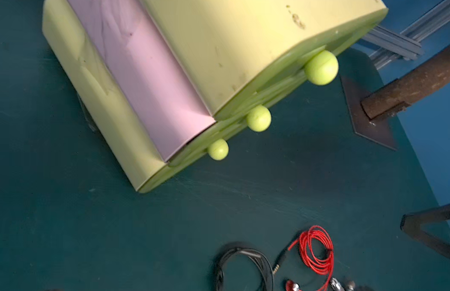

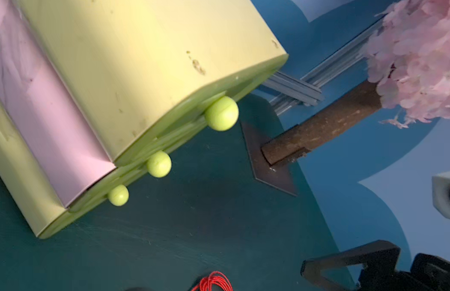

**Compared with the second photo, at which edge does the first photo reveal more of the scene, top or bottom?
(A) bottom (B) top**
A

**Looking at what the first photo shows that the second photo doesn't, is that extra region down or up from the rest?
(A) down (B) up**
A

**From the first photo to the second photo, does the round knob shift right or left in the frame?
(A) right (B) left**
B

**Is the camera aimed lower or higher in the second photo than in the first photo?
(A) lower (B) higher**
B

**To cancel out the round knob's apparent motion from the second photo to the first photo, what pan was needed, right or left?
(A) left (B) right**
B

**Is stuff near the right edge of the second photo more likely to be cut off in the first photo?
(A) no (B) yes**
B

